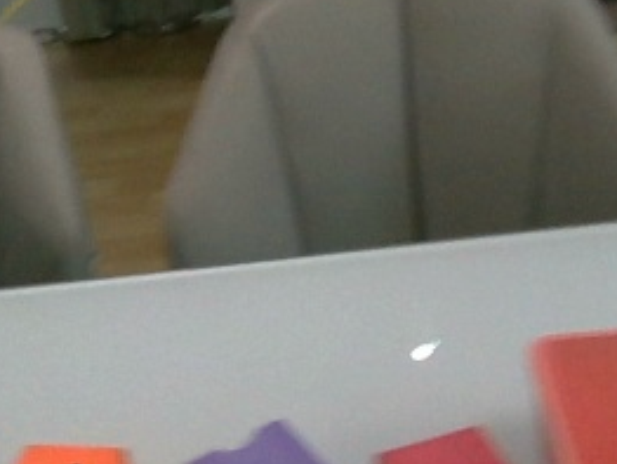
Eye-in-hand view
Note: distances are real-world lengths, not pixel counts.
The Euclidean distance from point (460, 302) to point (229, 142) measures 31 cm.
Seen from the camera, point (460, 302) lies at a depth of 70 cm.
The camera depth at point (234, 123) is 91 cm.
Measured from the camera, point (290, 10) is 94 cm away.
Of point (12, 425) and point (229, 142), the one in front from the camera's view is point (12, 425).
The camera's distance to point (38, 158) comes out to 92 cm.
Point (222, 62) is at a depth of 94 cm.
